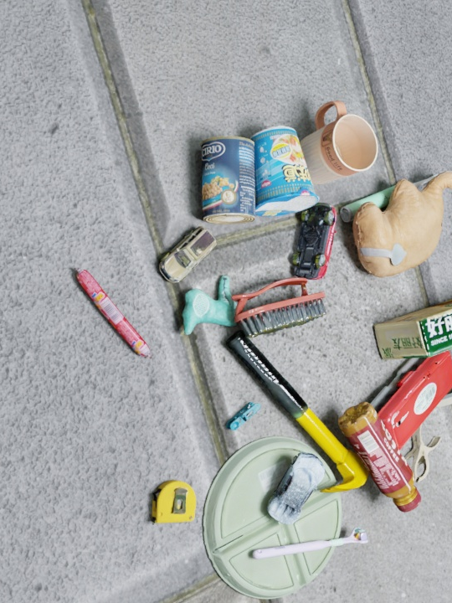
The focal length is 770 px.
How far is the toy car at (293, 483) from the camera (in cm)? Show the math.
Opposite edges: (317, 455), (274, 520)
Actual size across the line of sight ≈ 10.7 cm
Size in pixels = √((317 − 274)² + (520 − 455)²) = 78 px
Distance = focal length × actual size / size in pixels = 770 × 10.7 / 78 = 105.6 cm
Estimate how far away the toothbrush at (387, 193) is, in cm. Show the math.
Opposite edges: (339, 215), (437, 175)
Actual size across the line of sight ≈ 17.4 cm
Size in pixels = √((437 − 339)² + (215 − 175)²) = 106 px
Distance = focal length × actual size / size in pixels = 770 × 17.4 / 106 = 126.4 cm
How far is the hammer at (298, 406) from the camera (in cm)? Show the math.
Opposite edges: (239, 330), (346, 491)
Actual size across the line of sight ≈ 28.1 cm
Size in pixels = √((346 − 239)² + (491 − 330)²) = 193 px
Distance = focal length × actual size / size in pixels = 770 × 28.1 / 193 = 112.1 cm
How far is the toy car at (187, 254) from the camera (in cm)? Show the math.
Opposite edges: (163, 277), (210, 232)
Actual size across the line of sight ≈ 9.0 cm
Size in pixels = √((210 − 163)² + (277 − 232)²) = 65 px
Distance = focal length × actual size / size in pixels = 770 × 9.0 / 65 = 106.6 cm
